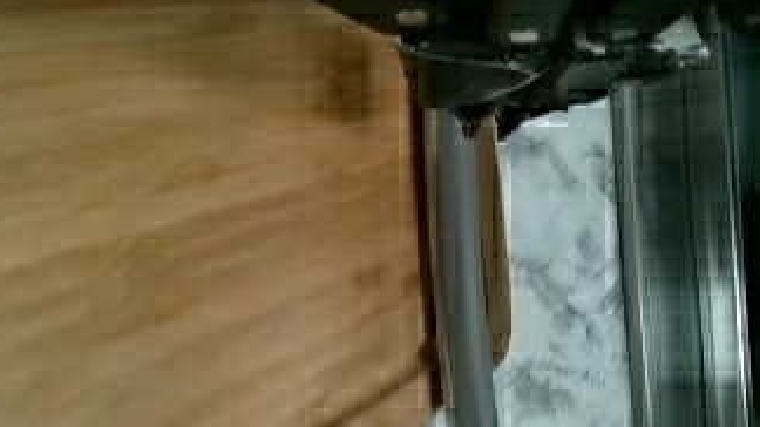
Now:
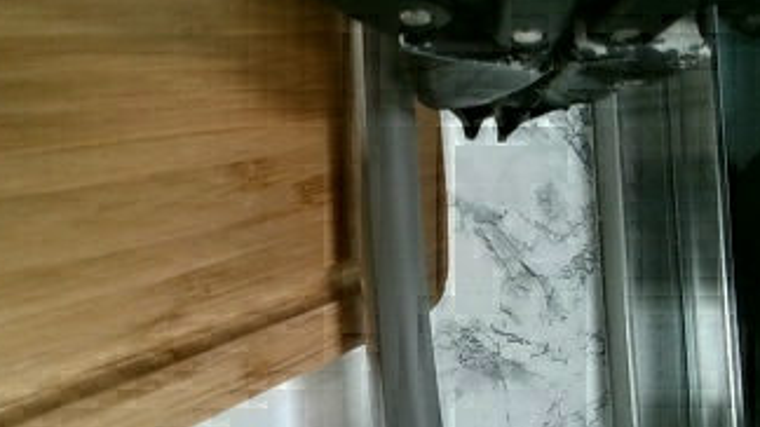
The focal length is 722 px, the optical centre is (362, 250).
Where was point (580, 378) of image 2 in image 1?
[614, 398]
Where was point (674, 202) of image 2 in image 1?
[696, 242]
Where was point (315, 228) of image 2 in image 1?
[412, 313]
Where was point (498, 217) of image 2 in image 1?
[545, 266]
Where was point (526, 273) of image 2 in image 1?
[568, 313]
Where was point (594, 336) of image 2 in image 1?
[625, 359]
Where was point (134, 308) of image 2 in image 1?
[297, 399]
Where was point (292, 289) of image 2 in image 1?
[400, 366]
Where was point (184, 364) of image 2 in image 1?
out of view
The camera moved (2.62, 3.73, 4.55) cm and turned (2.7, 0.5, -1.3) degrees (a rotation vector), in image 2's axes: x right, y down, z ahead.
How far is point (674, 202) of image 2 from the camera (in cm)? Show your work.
Match in image 1: (696, 242)
Lens distortion: small
Corrected for the turn = (696, 242) rotated by (-2.7, -0.5, 1.3) degrees = (688, 283)
Parallax in y = 283 - 202 = 81 px
Pixels from centre = 283 - 250 = 33 px
Depth = (focal length · move down - pixels from centre · move ahead) / parallax = (722 · 3.73 - 33 · 4.55) / 81 = (2693.06 - 150.15) / 81 = 2542.91 / 81 = 31.4 cm
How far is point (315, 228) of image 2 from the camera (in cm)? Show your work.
Match in image 1: (412, 313)
Lens distortion: small
Corrected for the turn = (412, 313) rotated by (-2.7, -0.5, 1.3) degrees = (404, 348)
Parallax in y = 348 - 228 = 120 px
Pixels from centre = 348 - 250 = 98 px
Depth = (focal length · move down - pixels from centre · move ahead) / parallax = (722 · 3.73 - 98 · 4.55) / 120 = (2693.06 - 445.9) / 120 = 2247.16 / 120 = 18.7 cm
